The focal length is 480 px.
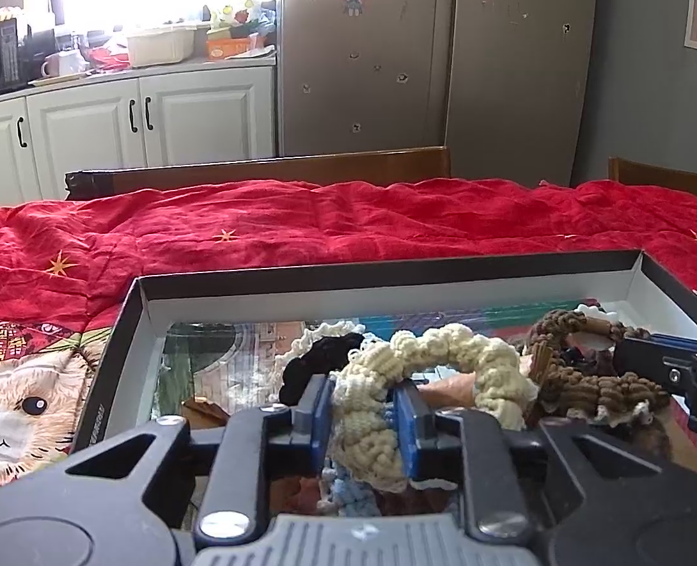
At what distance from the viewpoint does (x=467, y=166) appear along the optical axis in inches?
51.97

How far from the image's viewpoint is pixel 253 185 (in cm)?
42.4

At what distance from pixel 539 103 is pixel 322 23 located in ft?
2.190

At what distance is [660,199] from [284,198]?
0.427 m

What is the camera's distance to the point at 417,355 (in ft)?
0.505

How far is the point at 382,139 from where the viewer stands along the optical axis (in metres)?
1.252

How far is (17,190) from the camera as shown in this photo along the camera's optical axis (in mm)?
1458

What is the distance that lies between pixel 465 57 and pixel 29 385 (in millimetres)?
1257

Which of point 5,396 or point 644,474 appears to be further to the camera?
point 5,396

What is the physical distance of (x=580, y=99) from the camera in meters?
1.265

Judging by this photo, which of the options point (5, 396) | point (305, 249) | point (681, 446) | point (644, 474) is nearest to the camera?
point (644, 474)

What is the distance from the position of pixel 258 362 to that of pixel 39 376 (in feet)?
0.412

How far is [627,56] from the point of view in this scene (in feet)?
3.644

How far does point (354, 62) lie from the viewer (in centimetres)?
113.1

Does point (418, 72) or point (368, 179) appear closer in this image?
point (368, 179)

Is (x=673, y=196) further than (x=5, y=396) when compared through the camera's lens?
Yes

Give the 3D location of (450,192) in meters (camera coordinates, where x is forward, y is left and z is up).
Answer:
(0.444, -0.097, 0.087)

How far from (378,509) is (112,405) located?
0.386ft

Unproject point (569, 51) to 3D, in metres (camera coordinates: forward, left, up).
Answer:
(1.181, -0.650, 0.686)

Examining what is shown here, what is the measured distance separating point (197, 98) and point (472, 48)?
2.908ft

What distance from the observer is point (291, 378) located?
18.3 centimetres

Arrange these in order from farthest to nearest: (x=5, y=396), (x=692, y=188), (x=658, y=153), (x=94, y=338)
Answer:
(x=658, y=153)
(x=692, y=188)
(x=94, y=338)
(x=5, y=396)

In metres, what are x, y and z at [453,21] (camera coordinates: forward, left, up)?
(1.104, -0.272, 0.692)
